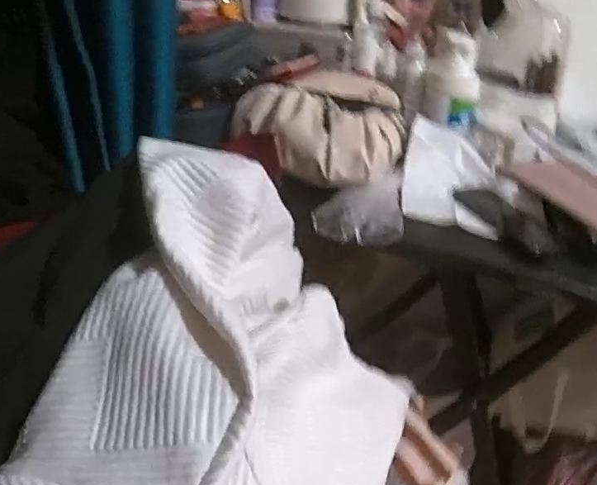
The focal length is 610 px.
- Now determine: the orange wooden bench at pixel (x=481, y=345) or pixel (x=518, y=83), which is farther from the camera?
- Not in view.
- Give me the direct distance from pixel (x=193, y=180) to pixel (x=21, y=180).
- Around 12cm.
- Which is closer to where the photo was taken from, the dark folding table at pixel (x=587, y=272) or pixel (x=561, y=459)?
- The dark folding table at pixel (x=587, y=272).
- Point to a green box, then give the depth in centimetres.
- Not found.
